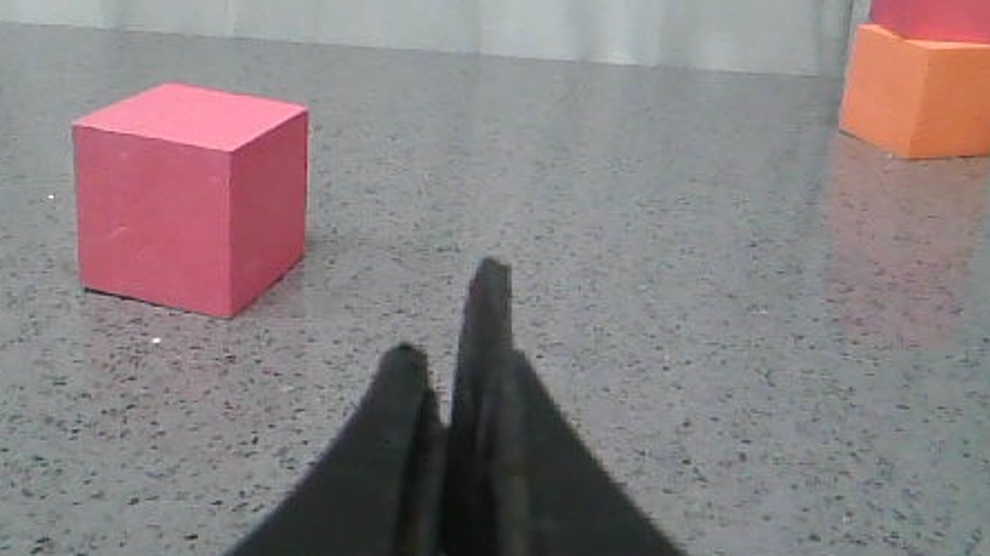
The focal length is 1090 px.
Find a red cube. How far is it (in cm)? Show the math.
Position in the image: (190, 196)
Edges: (76, 201), (305, 201)
Apparent size = 305 - 76 = 229 px
Physical size ≈ 8.0 cm
Distance from the camera = focal length · physical size / apparent size = 1090 · 8.0 / 229 = 38.1 cm
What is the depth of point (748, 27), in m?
0.770
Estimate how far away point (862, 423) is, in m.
0.329
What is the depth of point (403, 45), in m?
0.786
